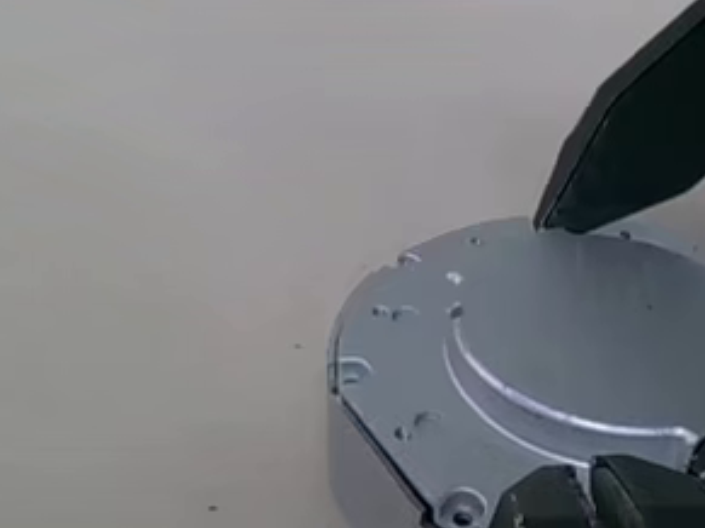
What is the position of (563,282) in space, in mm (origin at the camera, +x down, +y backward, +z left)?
(3, -158, -35)

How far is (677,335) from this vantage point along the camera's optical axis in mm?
148

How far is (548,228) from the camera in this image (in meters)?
0.183

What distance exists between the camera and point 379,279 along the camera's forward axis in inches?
6.31

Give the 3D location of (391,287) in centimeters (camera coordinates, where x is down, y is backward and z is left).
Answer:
(0.4, -15.7, -0.6)

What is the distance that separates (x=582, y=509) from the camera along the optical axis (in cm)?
8.1

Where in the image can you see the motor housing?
(388, 509)

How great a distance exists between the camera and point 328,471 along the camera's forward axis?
0.534 feet

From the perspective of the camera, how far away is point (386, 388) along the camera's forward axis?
14.0 centimetres

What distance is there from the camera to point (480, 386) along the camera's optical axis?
0.454ft

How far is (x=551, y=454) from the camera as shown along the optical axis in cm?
13.4
